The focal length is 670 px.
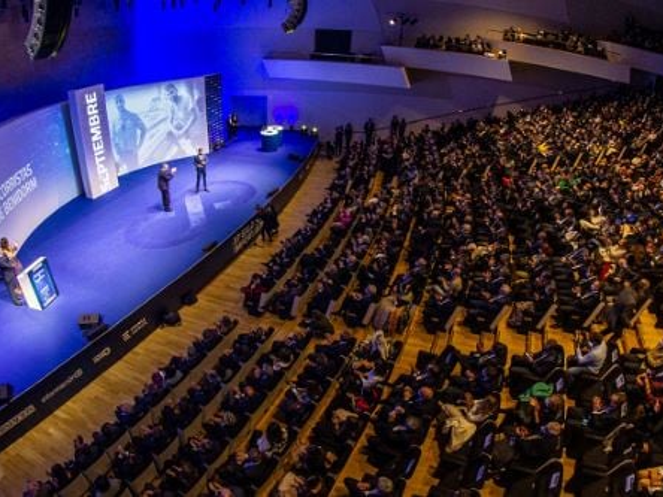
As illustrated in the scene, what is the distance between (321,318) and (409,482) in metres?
3.48

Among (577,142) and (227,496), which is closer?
(227,496)

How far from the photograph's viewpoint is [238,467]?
731cm

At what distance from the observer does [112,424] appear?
8.39 metres

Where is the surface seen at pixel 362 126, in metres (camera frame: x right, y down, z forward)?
(1.19, -4.59, 25.39)

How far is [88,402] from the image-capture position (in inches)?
386

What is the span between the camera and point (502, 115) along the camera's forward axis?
2471 cm

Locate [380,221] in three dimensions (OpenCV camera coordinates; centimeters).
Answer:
(102, -55, 1389)

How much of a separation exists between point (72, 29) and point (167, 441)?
12135 millimetres

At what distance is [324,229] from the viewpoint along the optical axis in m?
14.7

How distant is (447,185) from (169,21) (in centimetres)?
1028

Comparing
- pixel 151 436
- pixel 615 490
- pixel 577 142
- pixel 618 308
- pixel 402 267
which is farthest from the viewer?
pixel 577 142

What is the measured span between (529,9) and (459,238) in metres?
14.8

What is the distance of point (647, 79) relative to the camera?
24033 mm

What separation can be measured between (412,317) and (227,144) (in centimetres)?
1370

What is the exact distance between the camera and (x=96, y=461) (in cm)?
791

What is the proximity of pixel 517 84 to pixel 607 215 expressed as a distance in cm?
1278

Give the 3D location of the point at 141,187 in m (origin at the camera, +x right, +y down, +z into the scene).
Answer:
(-4.81, -1.57, 18.13)

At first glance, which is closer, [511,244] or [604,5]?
[511,244]

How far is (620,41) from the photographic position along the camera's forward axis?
2195cm

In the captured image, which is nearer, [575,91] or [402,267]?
[402,267]

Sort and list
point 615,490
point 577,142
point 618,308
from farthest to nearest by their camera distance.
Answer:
point 577,142 → point 618,308 → point 615,490

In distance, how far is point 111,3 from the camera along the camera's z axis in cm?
1803
